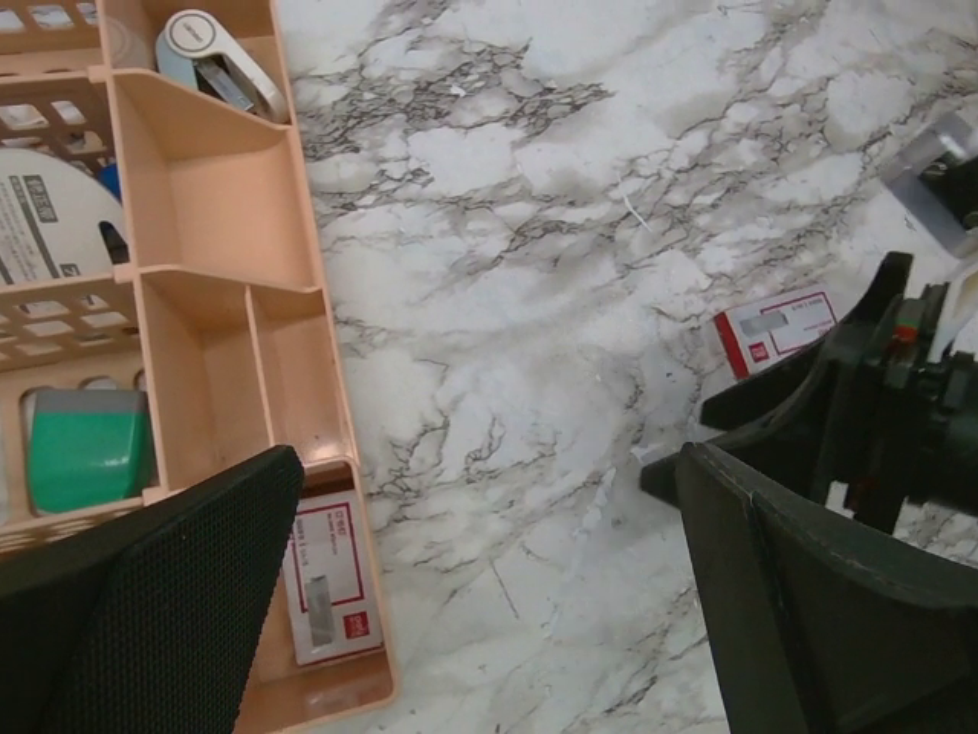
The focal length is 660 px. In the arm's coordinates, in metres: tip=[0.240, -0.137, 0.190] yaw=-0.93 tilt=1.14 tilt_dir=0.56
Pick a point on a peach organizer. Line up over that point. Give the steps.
Peach organizer: pixel (205, 324)
Going straight down, the gripper lands at: (436, 509)
Error right in the picture ≈ -0.105 m
Error up in the picture ≈ 0.077 m
Picture right, in the arm's axes = (cos(yaw), sin(yaw)) = (cos(-0.93), sin(-0.93)) = (0.598, -0.802)
Picture up, in the arm's axes = (-sin(yaw), cos(yaw)) = (0.802, 0.598)
Move = error right × picture right + error up × picture up = -0.105 × (0.598, -0.802) + 0.077 × (0.802, 0.598) = (-0.001, 0.130) m
Target = tip + move = (0.240, -0.137) + (-0.001, 0.130) = (0.239, -0.007) m
Length of the move = √((-0.001)² + 0.130²) = 0.130 m
Lined up before moving (within 0.02 m)? 0.130 ≥ 0.02, so no
